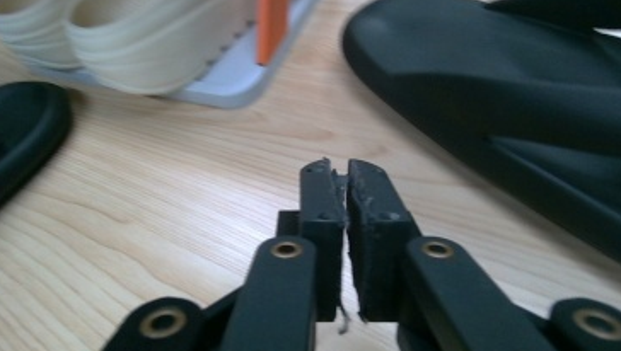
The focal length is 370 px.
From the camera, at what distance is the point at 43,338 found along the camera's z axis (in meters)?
0.183

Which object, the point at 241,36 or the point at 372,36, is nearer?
the point at 372,36

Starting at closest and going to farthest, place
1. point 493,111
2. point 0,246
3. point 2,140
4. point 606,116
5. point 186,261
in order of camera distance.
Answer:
point 606,116 → point 493,111 → point 186,261 → point 0,246 → point 2,140

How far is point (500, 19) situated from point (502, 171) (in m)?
0.111

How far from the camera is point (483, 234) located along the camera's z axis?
0.564 ft

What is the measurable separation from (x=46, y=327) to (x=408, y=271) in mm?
200

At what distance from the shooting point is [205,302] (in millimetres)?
178

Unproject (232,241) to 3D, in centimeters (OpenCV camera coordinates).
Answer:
(-4.0, 3.4, 19.4)

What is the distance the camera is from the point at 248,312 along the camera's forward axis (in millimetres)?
55

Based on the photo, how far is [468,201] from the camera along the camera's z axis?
18.2 centimetres

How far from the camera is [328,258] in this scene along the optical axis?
7.7cm

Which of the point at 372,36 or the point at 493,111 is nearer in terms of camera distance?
the point at 493,111

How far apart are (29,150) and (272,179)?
0.167 m

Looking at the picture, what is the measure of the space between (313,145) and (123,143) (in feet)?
0.431

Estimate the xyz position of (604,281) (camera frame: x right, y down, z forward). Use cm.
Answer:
(12.1, 4.4, 15.2)

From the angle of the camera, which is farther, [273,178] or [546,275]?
[273,178]

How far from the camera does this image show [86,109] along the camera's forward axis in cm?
27.7

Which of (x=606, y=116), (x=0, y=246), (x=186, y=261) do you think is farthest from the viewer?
(x=0, y=246)

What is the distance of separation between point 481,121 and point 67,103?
0.283 metres

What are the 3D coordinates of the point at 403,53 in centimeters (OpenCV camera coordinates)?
(5.3, -6.9, 20.9)

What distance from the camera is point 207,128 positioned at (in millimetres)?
243

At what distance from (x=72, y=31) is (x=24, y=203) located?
0.114 metres

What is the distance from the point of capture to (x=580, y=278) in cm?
15.4
